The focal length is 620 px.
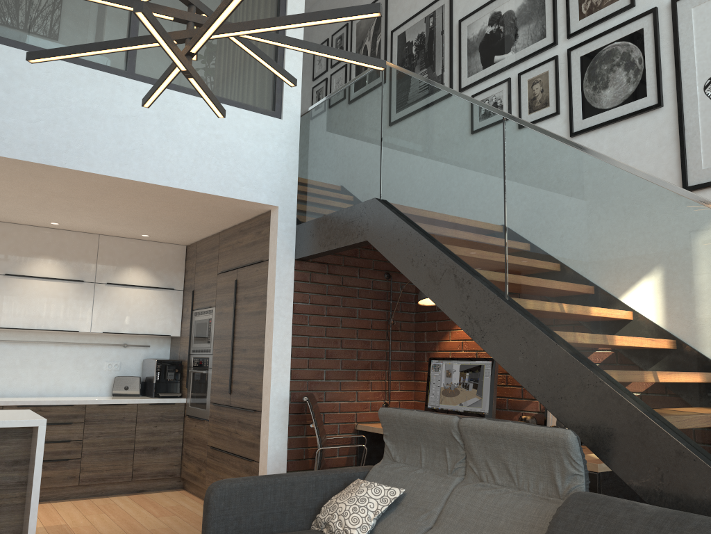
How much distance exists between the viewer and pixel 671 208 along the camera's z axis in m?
2.36

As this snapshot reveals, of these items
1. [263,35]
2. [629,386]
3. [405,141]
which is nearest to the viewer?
[263,35]

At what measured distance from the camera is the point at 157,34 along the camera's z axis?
1477mm

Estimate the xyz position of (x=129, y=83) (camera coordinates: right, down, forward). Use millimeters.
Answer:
(-1539, -1246, 4193)

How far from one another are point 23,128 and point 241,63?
66.0 inches

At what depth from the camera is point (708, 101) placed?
3426mm

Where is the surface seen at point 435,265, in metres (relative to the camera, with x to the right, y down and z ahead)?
(0.44, -0.01, 3.39)

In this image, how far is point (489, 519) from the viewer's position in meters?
2.57

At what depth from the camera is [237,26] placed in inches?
64.8

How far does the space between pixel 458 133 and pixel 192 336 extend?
3.65 meters

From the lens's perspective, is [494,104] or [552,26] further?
[494,104]

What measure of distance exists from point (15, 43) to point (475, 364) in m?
3.72

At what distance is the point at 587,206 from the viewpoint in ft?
8.76

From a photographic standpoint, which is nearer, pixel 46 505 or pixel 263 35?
pixel 263 35

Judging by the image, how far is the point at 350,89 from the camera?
4418 millimetres

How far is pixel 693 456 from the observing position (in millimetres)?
2150

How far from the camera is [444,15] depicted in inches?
214

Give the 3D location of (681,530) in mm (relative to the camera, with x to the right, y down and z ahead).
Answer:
(1016, 819, 1918)

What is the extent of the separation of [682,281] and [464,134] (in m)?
1.47

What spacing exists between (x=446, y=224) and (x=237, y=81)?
7.38 feet

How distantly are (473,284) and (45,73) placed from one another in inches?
117

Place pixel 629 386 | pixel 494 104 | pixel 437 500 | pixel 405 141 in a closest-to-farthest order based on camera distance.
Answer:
pixel 629 386 < pixel 437 500 < pixel 405 141 < pixel 494 104

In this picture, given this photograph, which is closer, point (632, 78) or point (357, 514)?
point (357, 514)
